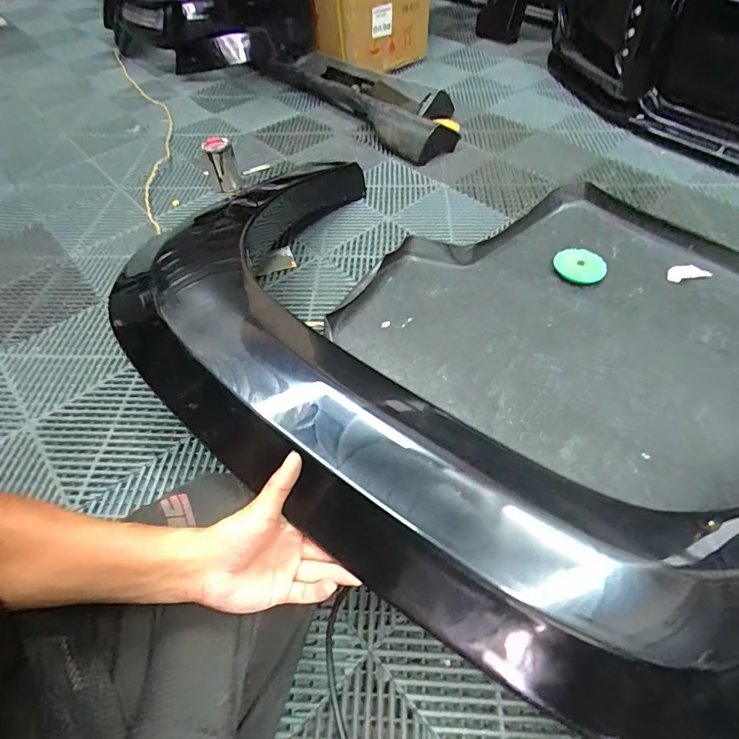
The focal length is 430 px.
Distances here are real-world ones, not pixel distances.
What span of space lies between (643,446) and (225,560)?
0.59m

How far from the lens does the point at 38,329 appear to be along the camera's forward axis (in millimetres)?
835

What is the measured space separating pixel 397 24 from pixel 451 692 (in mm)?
1850

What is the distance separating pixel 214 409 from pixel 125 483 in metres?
0.18

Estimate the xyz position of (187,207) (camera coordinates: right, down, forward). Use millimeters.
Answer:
(-449, -398, 1066)

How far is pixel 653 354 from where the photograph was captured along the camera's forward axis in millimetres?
727

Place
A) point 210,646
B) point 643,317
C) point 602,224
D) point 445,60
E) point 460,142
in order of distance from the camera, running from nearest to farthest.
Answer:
point 210,646 → point 643,317 → point 602,224 → point 460,142 → point 445,60

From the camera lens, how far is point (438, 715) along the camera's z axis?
464 mm

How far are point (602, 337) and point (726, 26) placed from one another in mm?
949

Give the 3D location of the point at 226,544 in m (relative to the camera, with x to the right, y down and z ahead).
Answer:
(-0.121, 0.147, 0.366)

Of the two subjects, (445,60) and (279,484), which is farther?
(445,60)

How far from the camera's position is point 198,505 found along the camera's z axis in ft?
1.58

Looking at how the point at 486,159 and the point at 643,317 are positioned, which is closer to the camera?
the point at 643,317

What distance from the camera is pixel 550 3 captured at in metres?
1.51

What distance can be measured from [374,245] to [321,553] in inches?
27.74

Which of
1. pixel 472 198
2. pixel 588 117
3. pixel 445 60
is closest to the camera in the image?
pixel 472 198

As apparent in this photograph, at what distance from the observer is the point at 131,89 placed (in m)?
1.55

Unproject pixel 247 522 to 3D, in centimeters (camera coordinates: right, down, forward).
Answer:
(-10.4, 13.0, 36.9)

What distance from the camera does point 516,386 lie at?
27.39 inches

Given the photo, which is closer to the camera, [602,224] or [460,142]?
[602,224]

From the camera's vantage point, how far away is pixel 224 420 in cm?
76.1

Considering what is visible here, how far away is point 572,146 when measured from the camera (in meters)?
1.15

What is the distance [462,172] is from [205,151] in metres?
0.65
